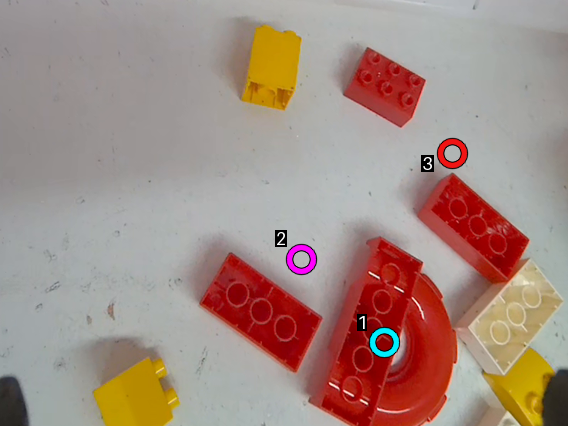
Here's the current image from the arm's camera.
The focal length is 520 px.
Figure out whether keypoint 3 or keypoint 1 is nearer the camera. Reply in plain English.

Keypoint 1.

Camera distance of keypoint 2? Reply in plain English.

Roughly 13.3 inches from the viewpoint.

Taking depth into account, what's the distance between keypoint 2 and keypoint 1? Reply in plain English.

My estimate is 2.6 inches.

